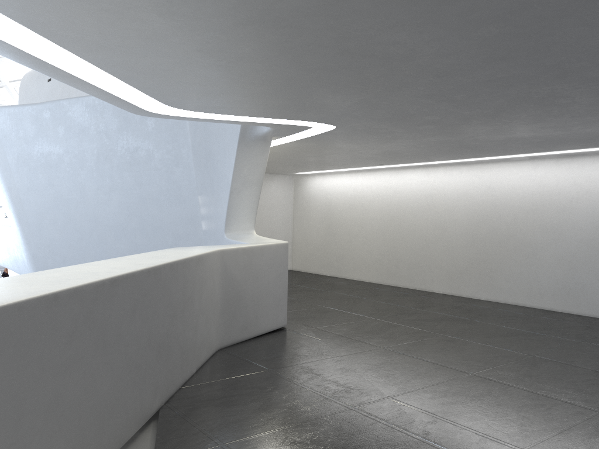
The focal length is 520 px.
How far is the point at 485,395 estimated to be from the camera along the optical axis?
6.65m

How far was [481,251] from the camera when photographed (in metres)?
14.5

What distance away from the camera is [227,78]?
232 inches

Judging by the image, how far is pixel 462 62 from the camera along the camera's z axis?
5.49m

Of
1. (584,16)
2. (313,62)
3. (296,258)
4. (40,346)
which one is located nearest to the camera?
(40,346)

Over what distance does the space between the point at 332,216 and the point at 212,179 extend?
7375mm

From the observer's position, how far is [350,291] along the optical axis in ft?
50.9

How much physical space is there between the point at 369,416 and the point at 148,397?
246 cm

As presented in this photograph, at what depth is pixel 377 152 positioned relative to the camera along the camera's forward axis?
13058 mm

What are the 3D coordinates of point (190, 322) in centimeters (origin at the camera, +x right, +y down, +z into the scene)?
(-148, 133, 706)

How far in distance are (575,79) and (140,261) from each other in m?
5.50

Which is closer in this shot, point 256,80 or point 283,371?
point 256,80

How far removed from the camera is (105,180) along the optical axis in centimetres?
1564

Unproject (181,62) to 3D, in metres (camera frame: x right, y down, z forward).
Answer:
(-1.19, -1.63, 5.23)

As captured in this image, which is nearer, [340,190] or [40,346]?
[40,346]

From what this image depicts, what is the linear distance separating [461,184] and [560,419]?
9829 millimetres

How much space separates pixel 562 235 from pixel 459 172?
11.2ft

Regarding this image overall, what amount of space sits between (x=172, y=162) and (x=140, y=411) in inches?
393

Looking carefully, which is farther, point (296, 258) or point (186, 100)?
point (296, 258)

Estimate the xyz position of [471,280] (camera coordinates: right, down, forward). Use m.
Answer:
(4.87, 1.60, 14.73)

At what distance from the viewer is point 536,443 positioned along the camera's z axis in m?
5.26

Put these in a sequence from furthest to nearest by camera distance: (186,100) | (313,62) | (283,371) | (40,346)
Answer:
(283,371), (186,100), (313,62), (40,346)

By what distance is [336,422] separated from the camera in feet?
18.6
